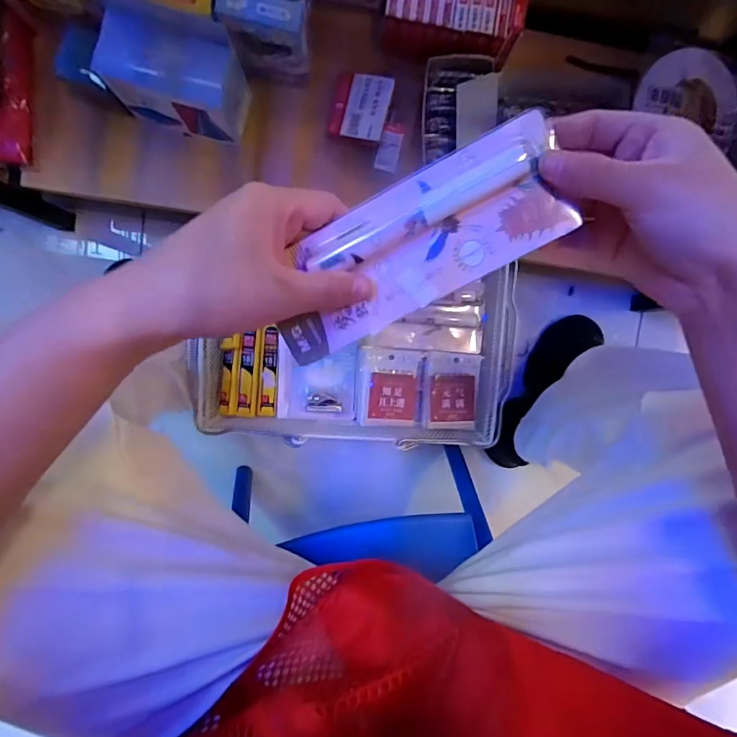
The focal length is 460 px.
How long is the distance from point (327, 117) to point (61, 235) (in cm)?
40.9

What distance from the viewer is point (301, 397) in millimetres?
596

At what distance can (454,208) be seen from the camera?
23.5 cm

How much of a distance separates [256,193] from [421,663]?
0.925 ft

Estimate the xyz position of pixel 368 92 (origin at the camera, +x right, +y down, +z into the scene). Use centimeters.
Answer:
(0.1, -32.6, 56.1)

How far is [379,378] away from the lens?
57.0 centimetres

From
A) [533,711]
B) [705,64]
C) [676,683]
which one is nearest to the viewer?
[533,711]

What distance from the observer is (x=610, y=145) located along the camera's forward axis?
227 mm

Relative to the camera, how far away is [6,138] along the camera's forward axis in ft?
1.83

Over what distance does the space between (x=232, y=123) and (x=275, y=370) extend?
0.28m

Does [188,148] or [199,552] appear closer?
[199,552]

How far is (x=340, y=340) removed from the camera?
25.8 centimetres

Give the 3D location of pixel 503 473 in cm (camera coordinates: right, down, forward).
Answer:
(22.0, 17.2, 73.0)

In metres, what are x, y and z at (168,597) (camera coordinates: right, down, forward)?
(-0.133, 0.154, 0.309)

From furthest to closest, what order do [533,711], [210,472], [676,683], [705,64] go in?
1. [210,472]
2. [705,64]
3. [676,683]
4. [533,711]

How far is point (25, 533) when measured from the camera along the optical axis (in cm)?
26.1

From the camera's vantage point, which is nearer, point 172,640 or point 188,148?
point 172,640

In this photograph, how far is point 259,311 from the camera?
0.21 metres

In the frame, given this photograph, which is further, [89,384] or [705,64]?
[705,64]

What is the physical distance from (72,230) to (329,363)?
0.42 meters

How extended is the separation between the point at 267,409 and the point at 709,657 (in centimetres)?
48.3

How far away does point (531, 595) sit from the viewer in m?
0.35

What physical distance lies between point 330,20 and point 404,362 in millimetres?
420
